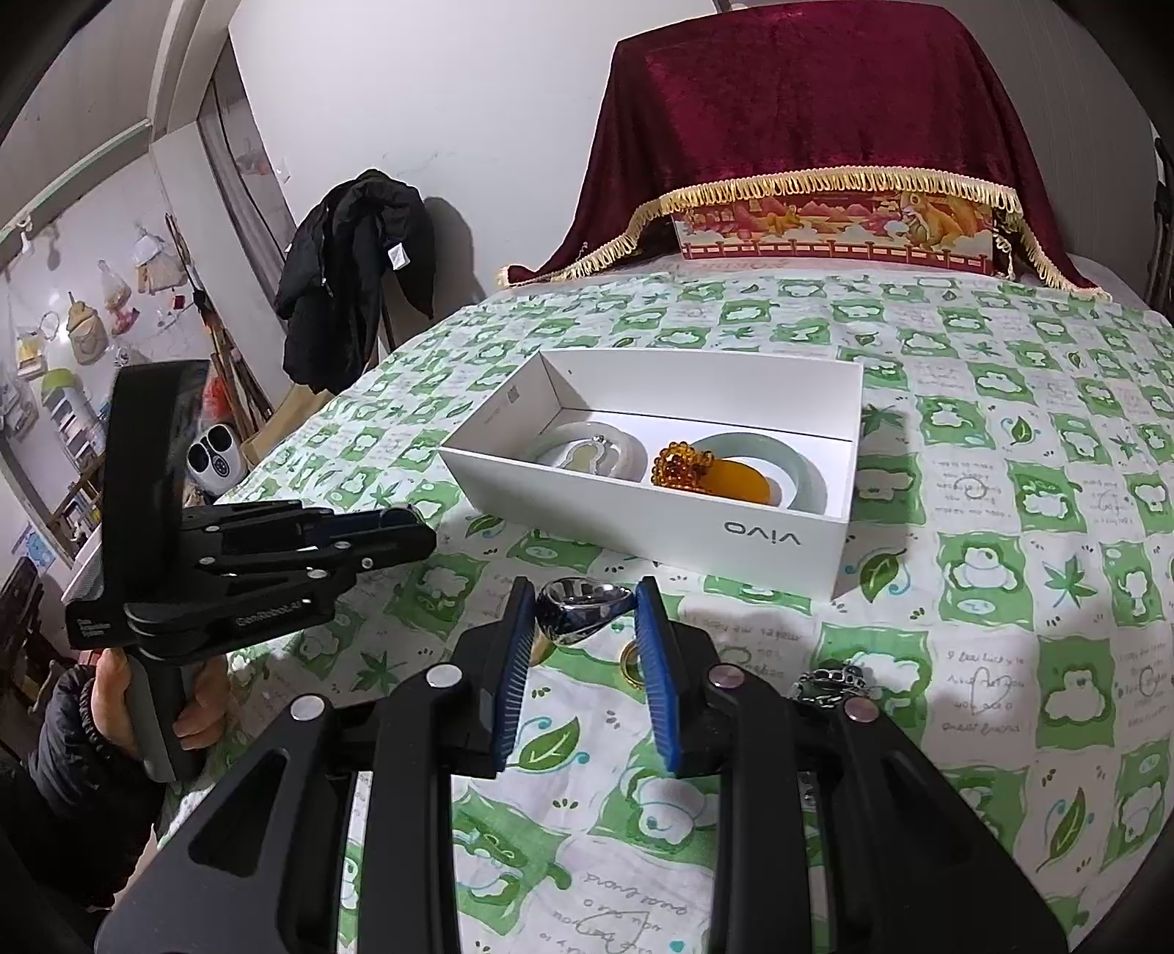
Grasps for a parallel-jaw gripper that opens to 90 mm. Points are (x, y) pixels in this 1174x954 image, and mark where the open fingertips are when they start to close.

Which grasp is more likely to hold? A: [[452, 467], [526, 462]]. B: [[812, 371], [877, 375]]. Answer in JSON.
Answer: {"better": "A", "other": "misses"}

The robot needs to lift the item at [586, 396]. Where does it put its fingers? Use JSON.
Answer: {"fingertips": [[807, 477], [894, 484]]}

